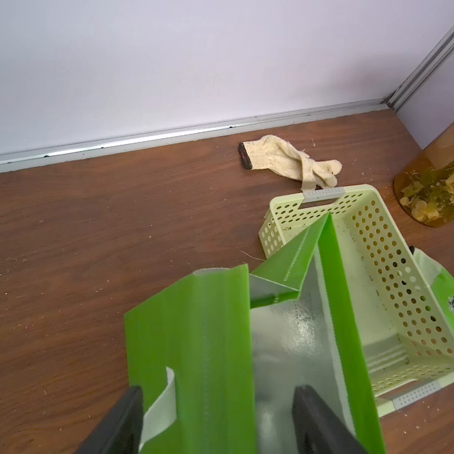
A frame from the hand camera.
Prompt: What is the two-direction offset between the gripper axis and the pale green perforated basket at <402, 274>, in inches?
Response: It's 12.2 inches right and 5.5 inches down in the gripper's frame.

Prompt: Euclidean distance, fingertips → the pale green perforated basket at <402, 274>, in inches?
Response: Close to 17.6 inches.

